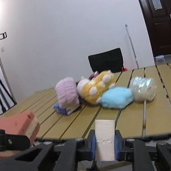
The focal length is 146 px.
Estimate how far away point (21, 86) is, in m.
2.524
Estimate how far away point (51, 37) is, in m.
1.961
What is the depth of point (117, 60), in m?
1.418
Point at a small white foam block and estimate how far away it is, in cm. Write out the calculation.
Location: (104, 139)
Edges: (104, 119), (105, 161)
Size in the image = sqrt((105 - 104)^2 + (161 - 119)^2) = 42 px
Physical size: about 3.8 cm
Distance = focal length * physical size / size in the image = 146 * 3.8 / 42 = 13.2 cm
